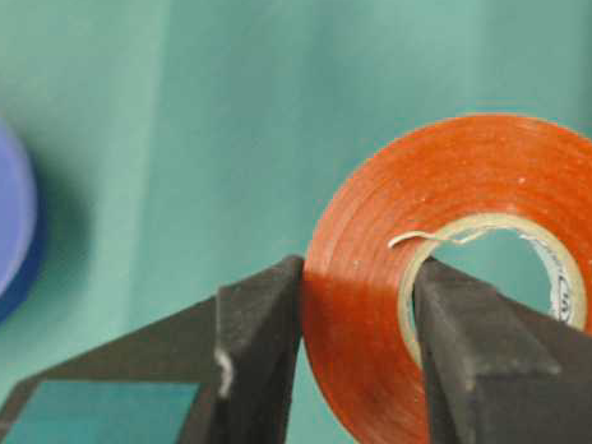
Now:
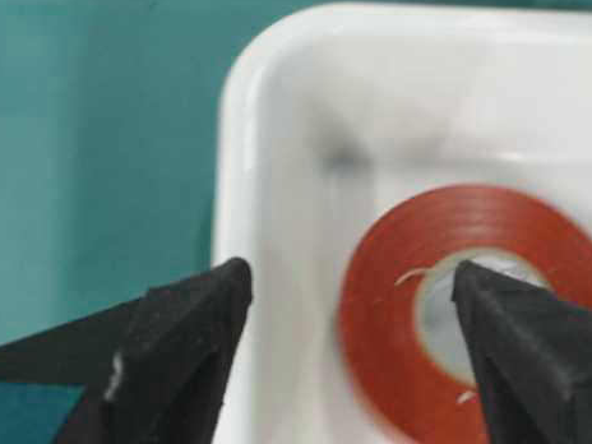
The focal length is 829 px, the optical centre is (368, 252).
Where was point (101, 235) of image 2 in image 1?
[508, 11]
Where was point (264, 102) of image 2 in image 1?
out of view
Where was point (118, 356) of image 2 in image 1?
on the gripper
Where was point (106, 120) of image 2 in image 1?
out of view
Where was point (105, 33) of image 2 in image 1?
out of view
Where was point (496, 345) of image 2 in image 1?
on the gripper
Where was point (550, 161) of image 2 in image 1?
out of view
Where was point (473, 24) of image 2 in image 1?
out of view
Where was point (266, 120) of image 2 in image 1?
out of view
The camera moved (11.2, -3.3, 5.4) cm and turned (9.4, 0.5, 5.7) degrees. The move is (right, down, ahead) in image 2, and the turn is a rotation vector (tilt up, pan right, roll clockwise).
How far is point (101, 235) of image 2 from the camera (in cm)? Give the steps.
Same point in image 1: (508, 11)
Lens distortion: small
Corrected for the turn = (508, 11) rotated by (-9.4, -0.5, -5.7) degrees = (479, 141)
Parallax in x = 479 − 101 = 378 px
Pixels from centre = 479 − 368 = 111 px
Depth = (focal length × move right − pixels from centre × move ahead) ÷ parallax = (829 × 11.2 − 111 × 5.4) ÷ 378 = (9284.8 − 599.4) ÷ 378 = 8685.4 ÷ 378 = 23.0 cm
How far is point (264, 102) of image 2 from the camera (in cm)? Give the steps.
Same point in image 1: out of view, so can't triangulate
Estimated depth ≈ 20.6 cm
